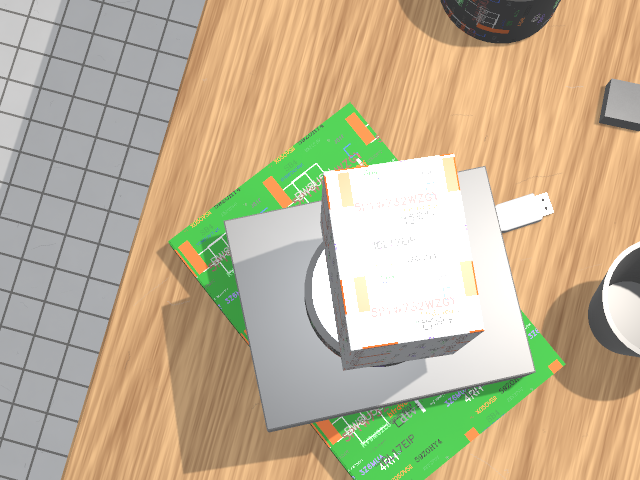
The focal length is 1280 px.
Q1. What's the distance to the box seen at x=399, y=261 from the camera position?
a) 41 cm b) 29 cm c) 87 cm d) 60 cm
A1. d

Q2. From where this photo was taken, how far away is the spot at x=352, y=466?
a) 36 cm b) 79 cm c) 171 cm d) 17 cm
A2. b

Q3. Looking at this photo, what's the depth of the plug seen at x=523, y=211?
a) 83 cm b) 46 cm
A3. a

